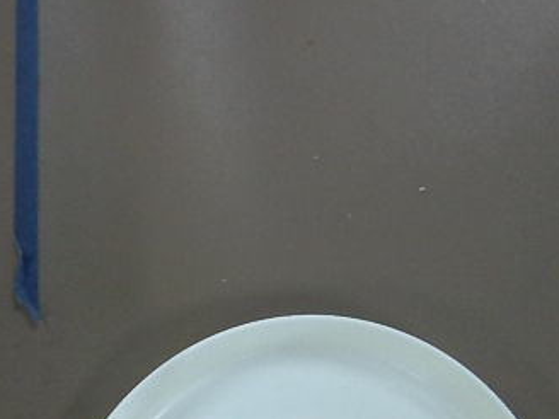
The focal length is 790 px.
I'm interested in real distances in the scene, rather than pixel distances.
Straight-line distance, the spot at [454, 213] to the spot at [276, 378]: 4.0 inches.
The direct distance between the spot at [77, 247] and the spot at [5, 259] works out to 1.2 inches.
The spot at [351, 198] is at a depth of 13.2 inches.
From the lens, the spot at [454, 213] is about 13.2 inches away.
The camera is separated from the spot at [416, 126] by 13.5 inches.
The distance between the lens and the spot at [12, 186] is 13.0 inches.
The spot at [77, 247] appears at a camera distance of 12.8 inches.
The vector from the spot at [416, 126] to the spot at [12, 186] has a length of 6.8 inches.
